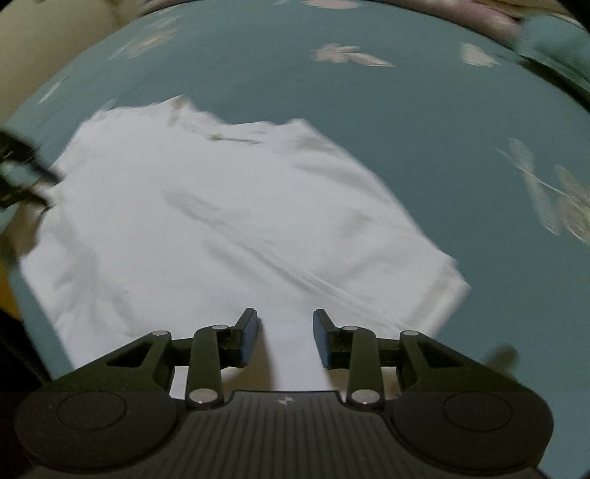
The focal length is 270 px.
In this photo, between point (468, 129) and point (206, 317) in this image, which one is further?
point (468, 129)

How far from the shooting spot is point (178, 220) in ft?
0.658

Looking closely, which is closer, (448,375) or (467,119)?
(448,375)

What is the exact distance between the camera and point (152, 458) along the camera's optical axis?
0.035 meters

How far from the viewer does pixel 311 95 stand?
0.252 m

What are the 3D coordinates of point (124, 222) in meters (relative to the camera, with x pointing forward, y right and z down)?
(0.209, -0.139, -0.025)

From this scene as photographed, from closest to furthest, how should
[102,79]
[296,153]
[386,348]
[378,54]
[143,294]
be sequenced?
[386,348], [143,294], [296,153], [378,54], [102,79]

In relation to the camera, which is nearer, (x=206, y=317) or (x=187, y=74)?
(x=206, y=317)

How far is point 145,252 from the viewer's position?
19.2cm

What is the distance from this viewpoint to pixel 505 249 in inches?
6.29

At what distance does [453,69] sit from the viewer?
0.277 meters

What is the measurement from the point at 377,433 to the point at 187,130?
0.945 ft

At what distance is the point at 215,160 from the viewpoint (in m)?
0.224

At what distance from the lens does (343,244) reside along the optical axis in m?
0.174

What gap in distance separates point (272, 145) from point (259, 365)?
0.172 metres

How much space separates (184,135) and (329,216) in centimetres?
17.4

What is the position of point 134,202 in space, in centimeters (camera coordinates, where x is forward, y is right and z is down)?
(21.7, -13.5, -4.4)

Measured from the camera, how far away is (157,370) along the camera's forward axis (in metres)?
0.069

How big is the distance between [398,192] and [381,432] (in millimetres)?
176

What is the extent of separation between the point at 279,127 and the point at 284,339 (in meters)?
0.181

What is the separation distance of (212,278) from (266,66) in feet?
0.928

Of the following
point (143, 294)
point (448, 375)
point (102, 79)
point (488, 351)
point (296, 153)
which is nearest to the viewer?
point (448, 375)

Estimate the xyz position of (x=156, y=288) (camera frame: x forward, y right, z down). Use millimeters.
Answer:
(178, -90, 27)
